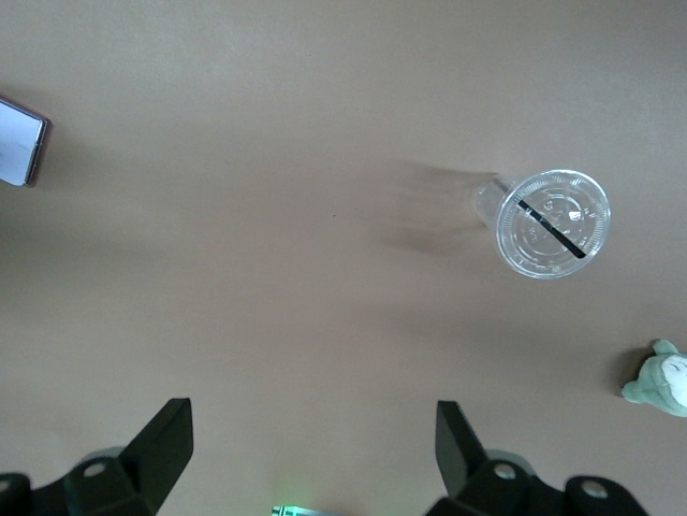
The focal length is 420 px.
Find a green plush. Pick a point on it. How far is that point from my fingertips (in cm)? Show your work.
Where the fingertips would meet: pixel (318, 411), depth: about 16.4 cm
Green plush: pixel (660, 382), depth: about 51.3 cm
Ahead = object depth - fingertip depth = 51.3 - 16.4 = 34.9 cm
Right of the fingertips: about 40.3 cm
Down from the fingertips: about 9.3 cm
Total distance = sqrt(ahead^2 + right^2 + down^2) = sqrt(34.9^2 + 40.3^2 + 9.3^2) = 54.1 cm
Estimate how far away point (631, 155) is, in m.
0.48
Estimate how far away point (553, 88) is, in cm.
45.9
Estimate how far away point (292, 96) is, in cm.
46.3
